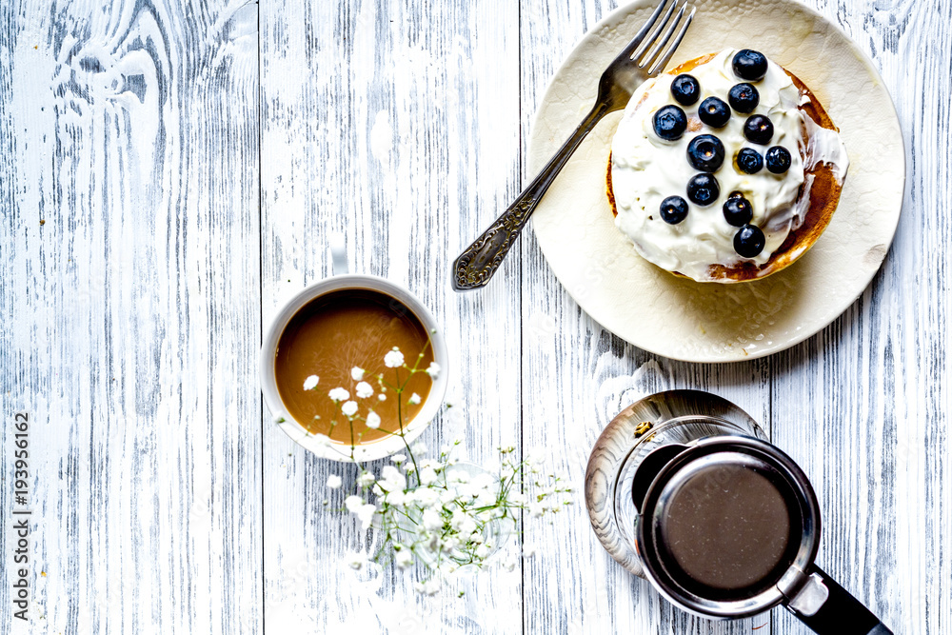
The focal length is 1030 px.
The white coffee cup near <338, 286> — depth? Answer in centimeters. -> 52.2 centimeters
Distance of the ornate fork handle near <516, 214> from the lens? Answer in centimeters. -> 54.2 centimeters
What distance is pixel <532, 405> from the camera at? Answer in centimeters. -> 56.3 centimeters
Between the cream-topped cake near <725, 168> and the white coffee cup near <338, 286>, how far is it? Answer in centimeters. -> 20.0 centimeters
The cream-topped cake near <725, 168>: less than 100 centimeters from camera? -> yes
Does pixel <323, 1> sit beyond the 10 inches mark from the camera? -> yes
